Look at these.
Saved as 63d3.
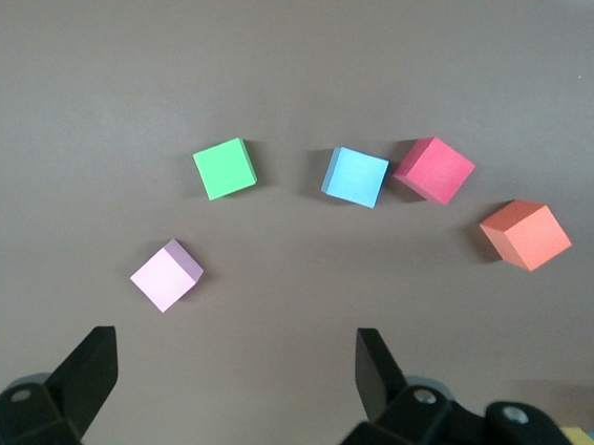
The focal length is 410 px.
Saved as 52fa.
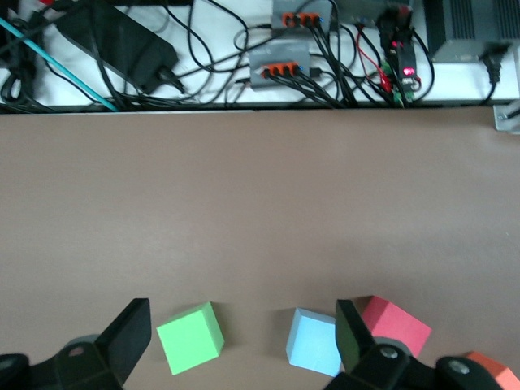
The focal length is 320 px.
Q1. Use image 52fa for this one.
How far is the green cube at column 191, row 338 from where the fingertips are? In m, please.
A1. 0.260 metres

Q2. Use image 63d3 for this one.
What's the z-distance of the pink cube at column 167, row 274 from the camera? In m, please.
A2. 0.514 metres

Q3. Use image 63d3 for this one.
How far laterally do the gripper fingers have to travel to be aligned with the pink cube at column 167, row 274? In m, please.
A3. left by 0.109 metres

